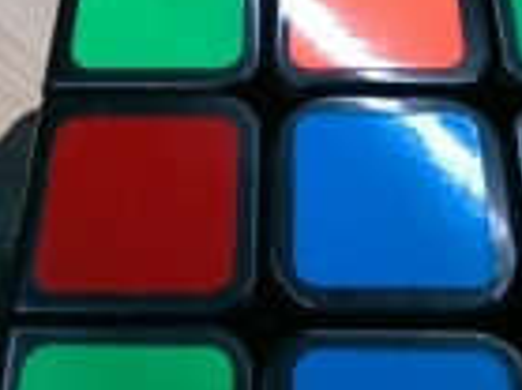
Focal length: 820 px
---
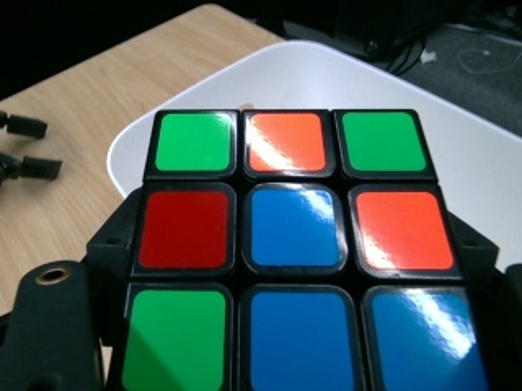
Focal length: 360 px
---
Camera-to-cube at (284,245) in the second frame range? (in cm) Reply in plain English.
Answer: Looks like 6.7 centimeters.
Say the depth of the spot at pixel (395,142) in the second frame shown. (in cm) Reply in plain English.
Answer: Maybe 8.0 centimeters.
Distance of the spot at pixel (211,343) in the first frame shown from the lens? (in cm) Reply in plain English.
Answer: Its depth is about 6.3 centimeters.
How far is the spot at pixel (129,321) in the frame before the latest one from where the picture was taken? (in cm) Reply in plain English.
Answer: Estimated at 6.4 centimeters.
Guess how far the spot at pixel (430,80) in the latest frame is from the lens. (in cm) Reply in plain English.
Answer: 147.9 centimeters, roughly.
